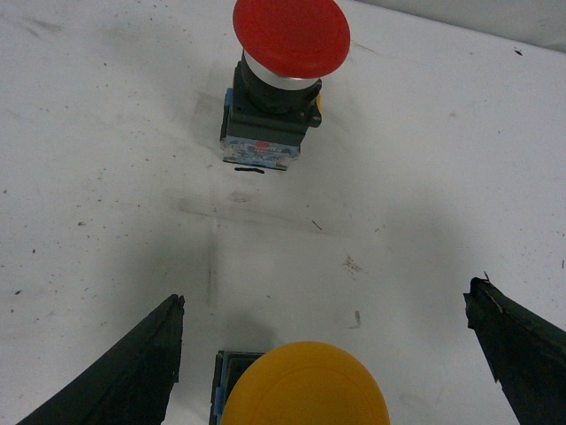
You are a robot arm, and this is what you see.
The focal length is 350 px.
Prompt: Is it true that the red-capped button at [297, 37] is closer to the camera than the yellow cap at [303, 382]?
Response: no

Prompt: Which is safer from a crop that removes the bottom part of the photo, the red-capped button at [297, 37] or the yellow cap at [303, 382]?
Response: the red-capped button

